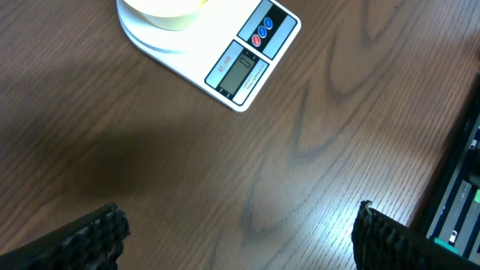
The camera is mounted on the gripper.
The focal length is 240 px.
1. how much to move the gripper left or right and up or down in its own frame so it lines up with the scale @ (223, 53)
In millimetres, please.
left 22, up 31
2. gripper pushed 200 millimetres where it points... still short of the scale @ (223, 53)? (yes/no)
Yes
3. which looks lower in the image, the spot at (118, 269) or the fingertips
The spot at (118, 269)
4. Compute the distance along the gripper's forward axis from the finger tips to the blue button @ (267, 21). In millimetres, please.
275
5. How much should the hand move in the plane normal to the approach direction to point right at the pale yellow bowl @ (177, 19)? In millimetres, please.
left 66, up 70
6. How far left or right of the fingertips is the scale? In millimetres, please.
left 22
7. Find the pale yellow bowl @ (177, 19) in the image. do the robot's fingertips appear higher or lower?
Lower
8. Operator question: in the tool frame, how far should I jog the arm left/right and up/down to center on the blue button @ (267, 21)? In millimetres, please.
right 33, up 67
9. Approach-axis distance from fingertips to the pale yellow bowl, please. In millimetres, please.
206
